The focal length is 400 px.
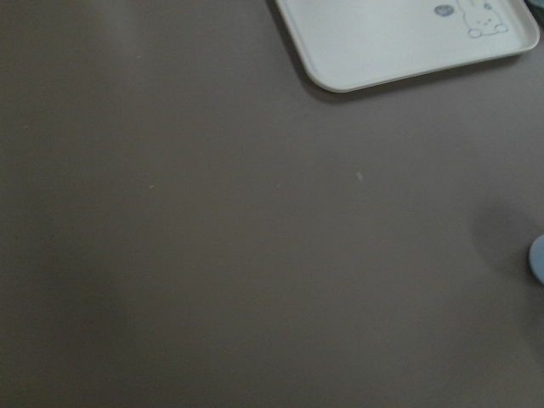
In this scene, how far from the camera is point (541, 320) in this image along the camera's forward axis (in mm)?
374

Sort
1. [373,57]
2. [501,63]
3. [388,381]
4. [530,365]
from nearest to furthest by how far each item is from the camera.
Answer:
[388,381], [530,365], [373,57], [501,63]

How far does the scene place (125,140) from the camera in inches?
13.82

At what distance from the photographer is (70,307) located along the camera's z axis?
1.003 ft

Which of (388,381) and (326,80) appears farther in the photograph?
(326,80)

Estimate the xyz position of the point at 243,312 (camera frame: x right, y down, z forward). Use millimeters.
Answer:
(-24, 88, 328)

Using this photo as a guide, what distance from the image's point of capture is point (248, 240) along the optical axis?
345mm

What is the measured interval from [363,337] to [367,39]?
0.309m

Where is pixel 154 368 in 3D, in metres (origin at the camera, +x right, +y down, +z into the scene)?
(-0.091, 0.125, 0.304)

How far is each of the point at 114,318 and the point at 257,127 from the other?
0.209m

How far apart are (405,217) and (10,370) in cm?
35.0

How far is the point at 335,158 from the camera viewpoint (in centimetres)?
38.3

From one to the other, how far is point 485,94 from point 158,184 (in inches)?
14.41

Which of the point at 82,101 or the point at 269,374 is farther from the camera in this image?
the point at 82,101

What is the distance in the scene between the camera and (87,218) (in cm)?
32.6

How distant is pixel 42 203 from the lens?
0.323 meters

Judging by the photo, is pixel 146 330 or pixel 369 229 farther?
pixel 369 229

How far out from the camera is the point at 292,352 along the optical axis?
32.6 cm

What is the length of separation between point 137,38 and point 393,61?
0.873ft

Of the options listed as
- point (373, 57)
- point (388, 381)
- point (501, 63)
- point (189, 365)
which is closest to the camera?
point (189, 365)

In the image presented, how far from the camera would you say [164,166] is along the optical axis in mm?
351

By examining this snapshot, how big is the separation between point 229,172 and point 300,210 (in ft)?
0.240

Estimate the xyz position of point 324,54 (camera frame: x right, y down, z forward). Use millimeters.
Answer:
(54, -159, 414)
